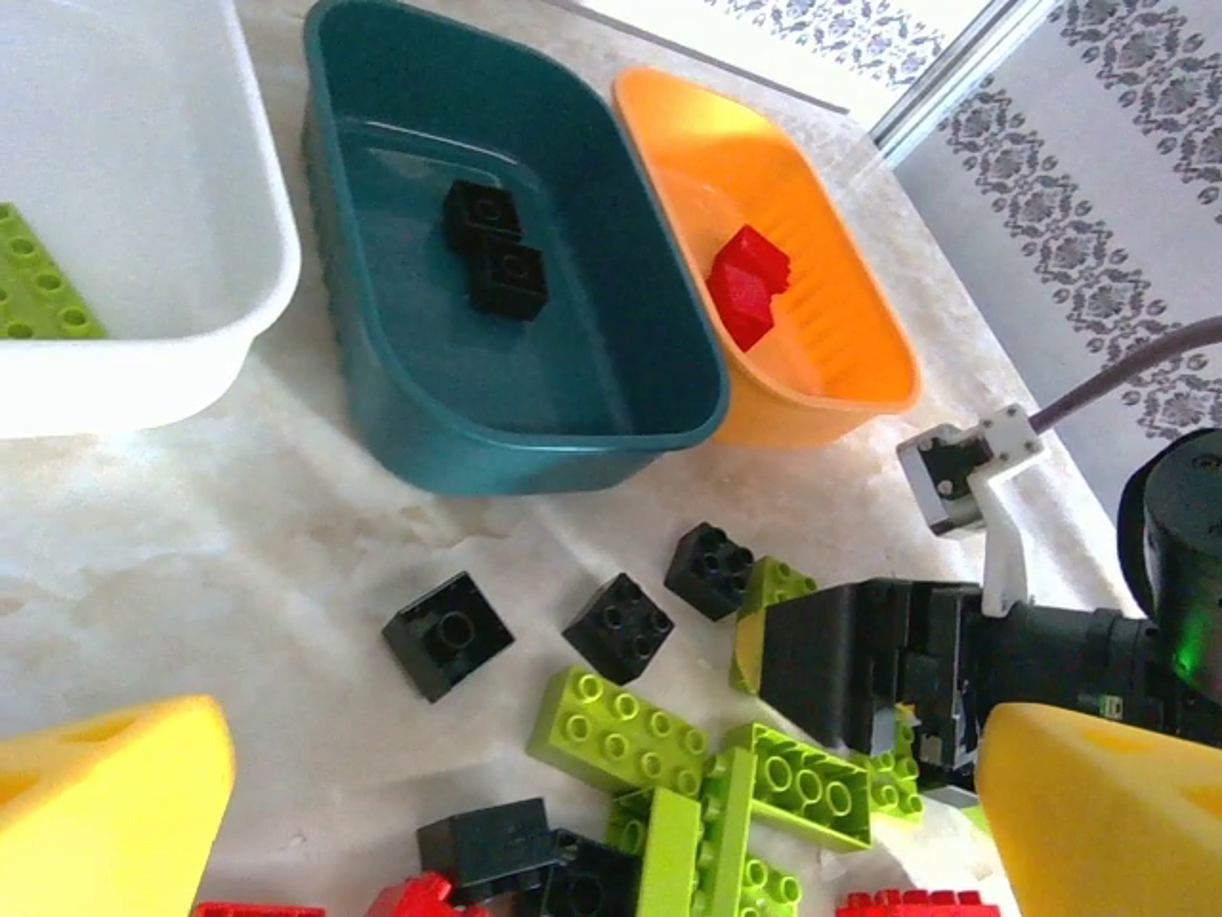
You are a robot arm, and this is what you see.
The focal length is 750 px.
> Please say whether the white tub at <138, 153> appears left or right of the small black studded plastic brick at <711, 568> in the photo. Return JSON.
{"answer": "left"}
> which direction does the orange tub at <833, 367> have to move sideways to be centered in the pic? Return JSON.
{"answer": "left"}
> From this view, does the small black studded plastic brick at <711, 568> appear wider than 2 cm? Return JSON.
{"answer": true}
